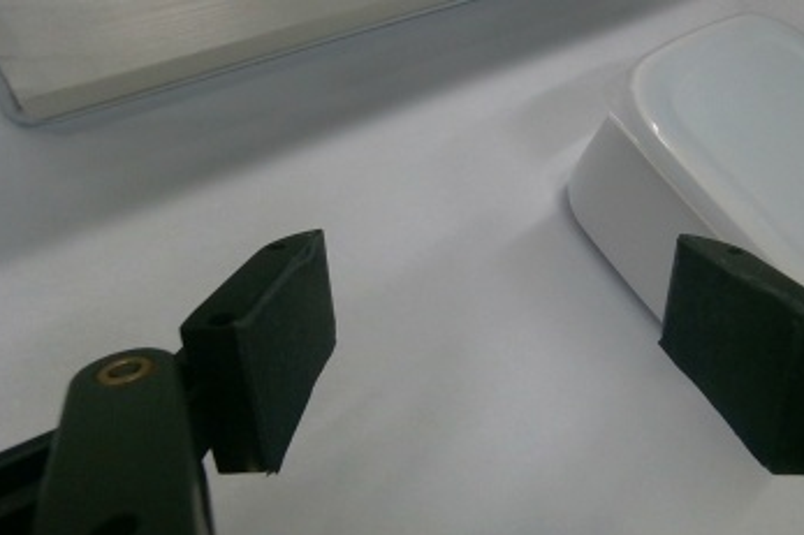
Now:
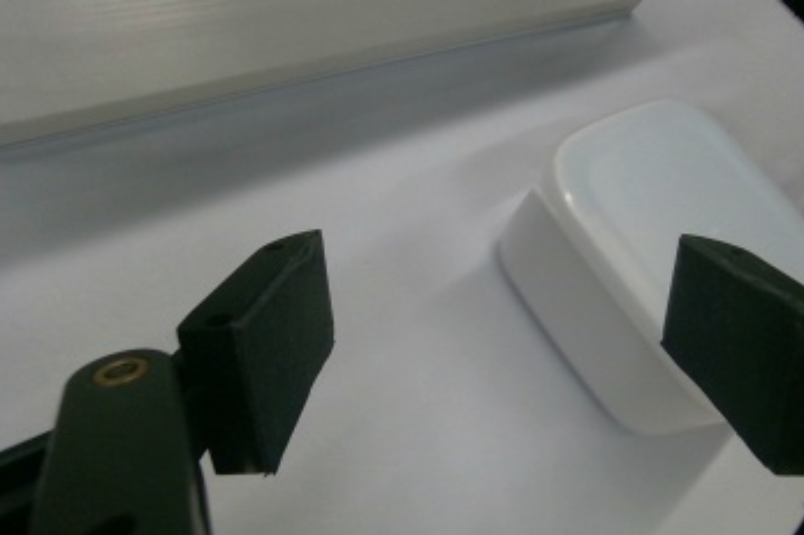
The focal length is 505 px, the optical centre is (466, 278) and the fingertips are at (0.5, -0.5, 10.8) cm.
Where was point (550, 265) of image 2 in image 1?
[630, 205]
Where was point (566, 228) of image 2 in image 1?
[651, 158]
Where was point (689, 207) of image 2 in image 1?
[790, 132]
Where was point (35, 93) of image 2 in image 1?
[80, 59]
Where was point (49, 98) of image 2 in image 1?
[94, 63]
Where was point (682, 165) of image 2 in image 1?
[776, 87]
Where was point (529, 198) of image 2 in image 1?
[600, 134]
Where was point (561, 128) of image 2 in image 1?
[626, 62]
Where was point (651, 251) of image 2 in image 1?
[755, 183]
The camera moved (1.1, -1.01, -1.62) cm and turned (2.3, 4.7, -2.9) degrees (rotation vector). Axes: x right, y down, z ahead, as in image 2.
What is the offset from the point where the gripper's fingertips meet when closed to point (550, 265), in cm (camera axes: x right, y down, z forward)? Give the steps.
Match in image 1: (630, 205)
Lens distortion: small
Corrected for the turn = (630, 205) rotated by (-2.3, -4.7, 2.9) degrees = (588, 234)
Disparity in x = 588 − 550 = 38 px
Pixels from centre = 588 − 466 = 122 px
Depth = (focal length × move right − pixels from centre × move ahead) ÷ disparity = (505 × 1.1 − 122 × (-1.62)) ÷ 38 = (555.5 − (-197.64)) ÷ 38 = 753.14 ÷ 38 = 19.8 cm
Right of the camera = (x − centre x) × depth ÷ focal length = (550 − 466) × 19.8 ÷ 505 = 3.3 cm
Down from the camera = (y − centre y) × depth ÷ focal length = (265 − 278) × 19.8 ÷ 505 = -0.5 cm
From the fingertips = (right, down, depth) − fingertips = (3.3, -0.5, 19.8) − (0.5, -0.5, 10.8) = (2.8, 0.0, 9.0) cm
Is that point where the fingertips would close? no
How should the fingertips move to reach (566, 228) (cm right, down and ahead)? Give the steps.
Match in image 1: (651, 158)
Lens distortion: small
Corrected for the turn = (651, 158) rotated by (-2.3, -4.7, 2.9) degrees = (609, 190)
Disparity in x = 609 − 566 = 43 px
Pixels from centre = 609 − 466 = 143 px
Depth = (focal length × move right − pixels from centre × move ahead) ÷ disparity = (505 × 1.1 − 143 × (-1.62)) ÷ 43 = (555.5 − (-231.66)) ÷ 43 = 787.16 ÷ 43 = 18.3 cm
Right of the camera = (x − centre x) × depth ÷ focal length = (566 − 466) × 18.3 ÷ 505 = 3.6 cm
Down from the camera = (y − centre y) × depth ÷ focal length = (228 − 278) × 18.3 ÷ 505 = -1.8 cm
From the fingertips = (right, down, depth) − fingertips = (3.6, -1.8, 18.3) − (0.5, -0.5, 10.8) = (3.1, -1.3, 7.5) cm
Is that point where the fingertips would close? no
